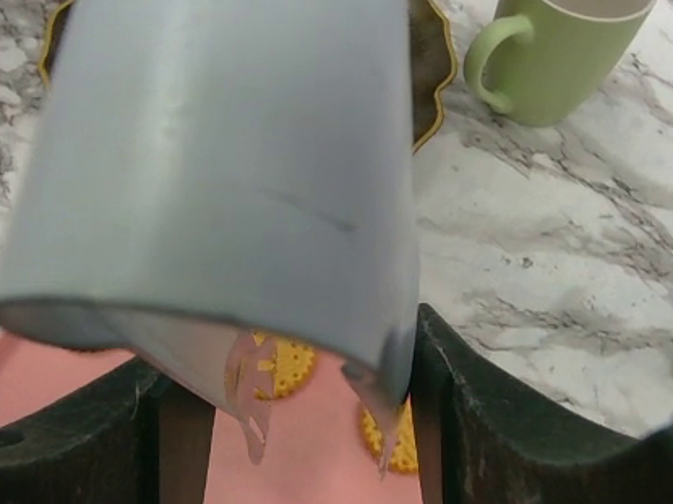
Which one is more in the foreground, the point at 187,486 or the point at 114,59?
the point at 114,59
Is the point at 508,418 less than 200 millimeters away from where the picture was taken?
yes
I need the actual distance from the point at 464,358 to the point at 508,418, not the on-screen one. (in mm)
29 millimeters
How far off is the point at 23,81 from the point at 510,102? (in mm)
313 millimeters
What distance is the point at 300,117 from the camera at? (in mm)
82 millimeters
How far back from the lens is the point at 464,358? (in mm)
109 millimeters
